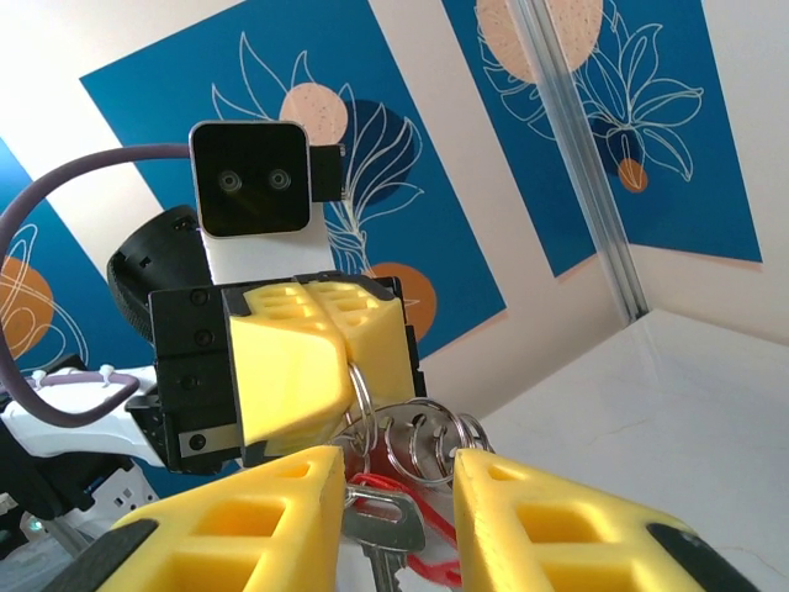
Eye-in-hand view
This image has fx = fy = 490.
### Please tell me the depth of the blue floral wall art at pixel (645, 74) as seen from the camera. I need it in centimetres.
66

